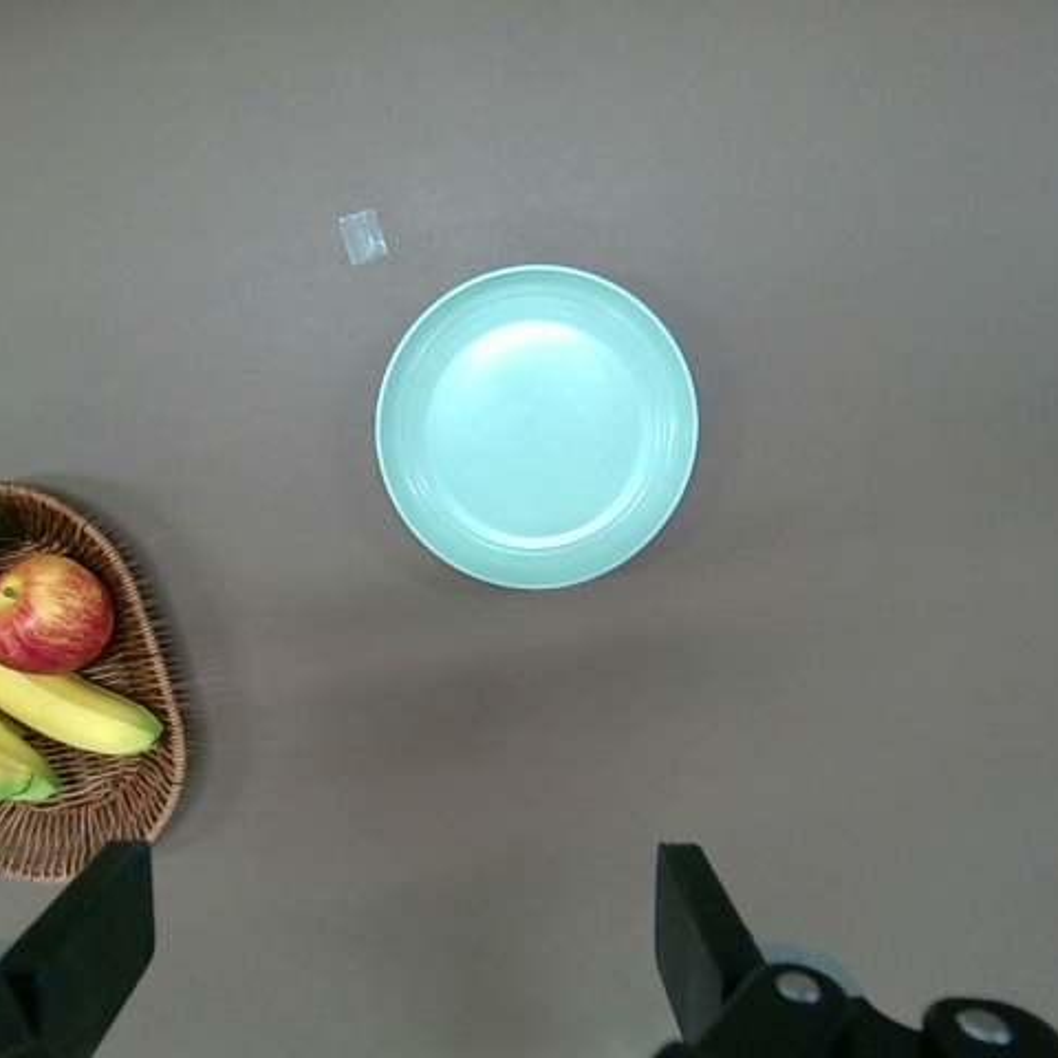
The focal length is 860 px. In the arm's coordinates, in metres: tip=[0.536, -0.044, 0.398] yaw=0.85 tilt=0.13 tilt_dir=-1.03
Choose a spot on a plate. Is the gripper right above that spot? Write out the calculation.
Plate: at (534, 408)
Spot straight below the gripper: (468, 509)
Gap right in the image ≈ 0.044 m
Gap up in the image ≈ 0.062 m
Image right, in the arm's axes = (cos(yaw), sin(yaw)) = (cos(0.85), sin(0.85)) = (0.660, 0.751)
Image up, in the arm's axes = (-sin(yaw), cos(yaw)) = (-0.751, 0.660)
Move = gap right × image right + gap up × image up = 0.044 × (0.660, 0.751) + 0.062 × (-0.751, 0.660) = (-0.018, 0.074) m
Goal = tip + move = (0.536, -0.044) + (-0.018, 0.074) = (0.518, 0.030) m
Length of the move = √((-0.018)² + 0.074²) = 0.076 m
Lined up (within 0.02 m)? 0.076 ≥ 0.02, so no
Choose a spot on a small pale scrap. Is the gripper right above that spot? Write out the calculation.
Small pale scrap: at (362, 236)
Spot straight below the gripper: (468, 509)
Gap right in the image ≈ -0.061 m
Gap up in the image ≈ 0.170 m
Image right, in the arm's axes = (cos(yaw), sin(yaw)) = (cos(0.85), sin(0.85)) = (0.660, 0.751)
Image up, in the arm's axes = (-sin(yaw), cos(yaw)) = (-0.751, 0.660)
Move = gap right × image right + gap up × image up = -0.061 × (0.660, 0.751) + 0.170 × (-0.751, 0.660) = (-0.168, 0.066) m
Goal = tip + move = (0.536, -0.044) + (-0.168, 0.066) = (0.368, 0.022) m
Length of the move = √((-0.168)² + 0.066²) = 0.180 m
Lined up (within 0.02 m)? 0.180 ≥ 0.02, so no
